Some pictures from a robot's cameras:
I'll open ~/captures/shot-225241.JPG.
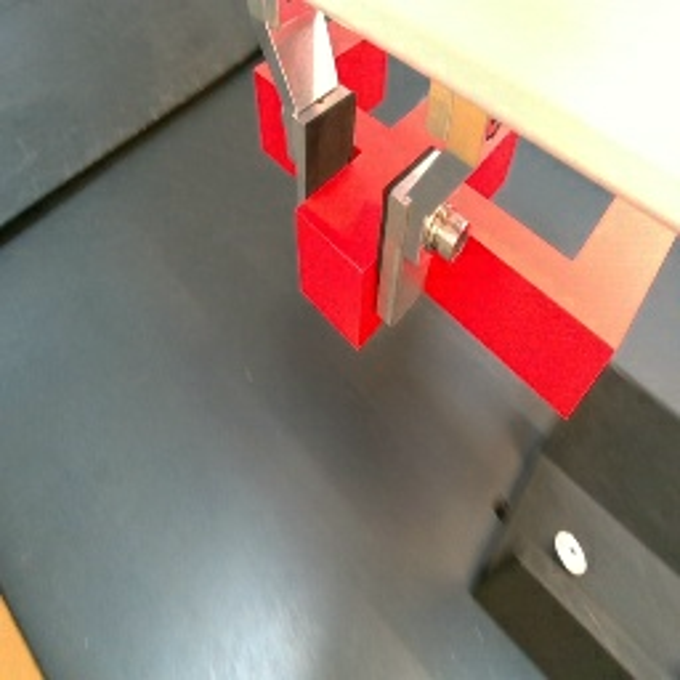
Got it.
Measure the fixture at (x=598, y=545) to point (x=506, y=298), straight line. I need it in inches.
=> 3.6 inches
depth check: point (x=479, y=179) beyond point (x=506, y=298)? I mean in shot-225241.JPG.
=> yep
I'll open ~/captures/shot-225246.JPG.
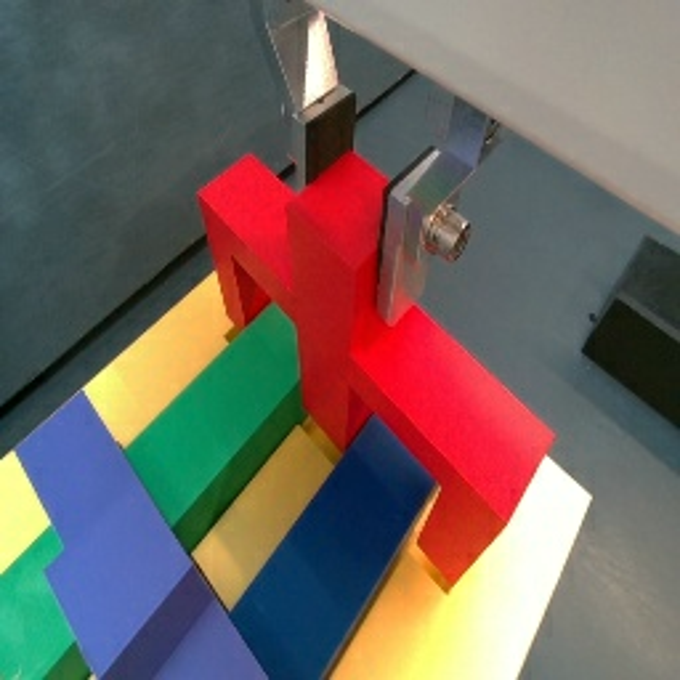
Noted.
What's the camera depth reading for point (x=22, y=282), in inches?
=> 11.0 inches
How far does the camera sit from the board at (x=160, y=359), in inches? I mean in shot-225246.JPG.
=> 9.4 inches
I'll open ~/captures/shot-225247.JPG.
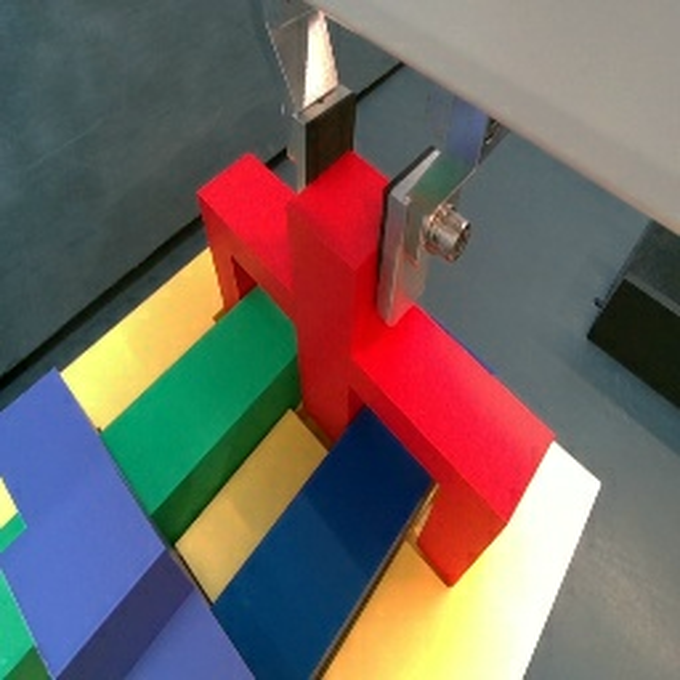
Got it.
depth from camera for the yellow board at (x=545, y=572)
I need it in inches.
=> 7.1 inches
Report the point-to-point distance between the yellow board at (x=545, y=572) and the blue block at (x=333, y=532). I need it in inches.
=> 3.9 inches
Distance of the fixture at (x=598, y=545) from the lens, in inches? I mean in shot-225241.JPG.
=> 6.6 inches
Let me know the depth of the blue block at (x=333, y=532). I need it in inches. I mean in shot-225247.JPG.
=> 6.1 inches
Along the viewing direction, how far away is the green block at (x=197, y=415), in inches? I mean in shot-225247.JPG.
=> 7.0 inches
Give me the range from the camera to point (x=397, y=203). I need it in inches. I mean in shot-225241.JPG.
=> 4.8 inches
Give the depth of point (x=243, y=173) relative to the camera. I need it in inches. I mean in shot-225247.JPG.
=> 7.3 inches
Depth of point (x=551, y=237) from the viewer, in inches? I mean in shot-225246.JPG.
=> 14.7 inches
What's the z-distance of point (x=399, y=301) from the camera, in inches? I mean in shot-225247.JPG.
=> 5.3 inches
